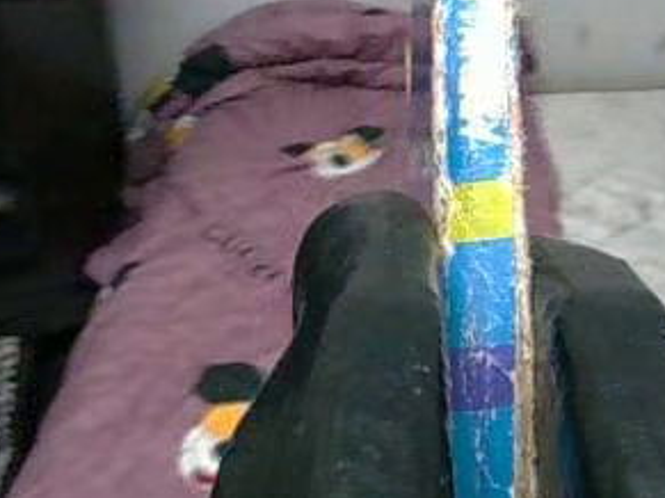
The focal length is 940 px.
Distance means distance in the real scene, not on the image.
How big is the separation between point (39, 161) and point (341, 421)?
107.3cm

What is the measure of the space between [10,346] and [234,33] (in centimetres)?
50.0

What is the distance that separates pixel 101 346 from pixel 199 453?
18.0 cm

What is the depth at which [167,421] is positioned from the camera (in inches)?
27.85

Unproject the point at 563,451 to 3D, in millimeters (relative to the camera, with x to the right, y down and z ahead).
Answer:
(16, 14, 64)

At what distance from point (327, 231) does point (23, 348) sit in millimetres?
1017

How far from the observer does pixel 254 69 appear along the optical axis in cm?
124.8

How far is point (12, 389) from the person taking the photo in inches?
41.14

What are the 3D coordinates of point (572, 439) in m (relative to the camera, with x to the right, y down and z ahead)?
(0.016, 0.013, 0.062)

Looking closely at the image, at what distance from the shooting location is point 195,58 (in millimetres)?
1258

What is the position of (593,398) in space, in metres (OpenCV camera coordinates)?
(0.018, 0.010, 0.063)

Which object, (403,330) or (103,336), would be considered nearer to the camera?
(403,330)

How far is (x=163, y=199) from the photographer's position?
1.02m

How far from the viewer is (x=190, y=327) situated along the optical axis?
0.81 m

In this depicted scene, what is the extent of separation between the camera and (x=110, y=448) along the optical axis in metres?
0.69

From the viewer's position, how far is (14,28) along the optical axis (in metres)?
1.00

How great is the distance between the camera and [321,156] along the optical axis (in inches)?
41.83
